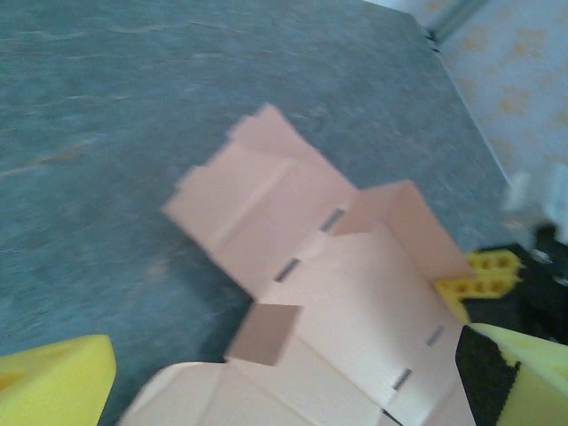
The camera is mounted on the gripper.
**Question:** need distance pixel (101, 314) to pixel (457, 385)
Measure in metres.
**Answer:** Between pixel (101, 314) and pixel (457, 385), the distance is 0.293 m.

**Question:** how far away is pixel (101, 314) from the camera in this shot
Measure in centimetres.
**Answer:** Relative to the camera, pixel (101, 314) sits at a depth of 21.1 cm.

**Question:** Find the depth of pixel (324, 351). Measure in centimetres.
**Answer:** Pixel (324, 351) appears at a camera distance of 26.2 cm.

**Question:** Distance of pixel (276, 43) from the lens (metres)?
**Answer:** Measured from the camera, pixel (276, 43) is 0.401 m away.

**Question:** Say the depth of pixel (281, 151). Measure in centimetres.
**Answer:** Pixel (281, 151) sits 22.6 cm from the camera.

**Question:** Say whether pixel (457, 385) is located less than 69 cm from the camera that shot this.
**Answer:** Yes

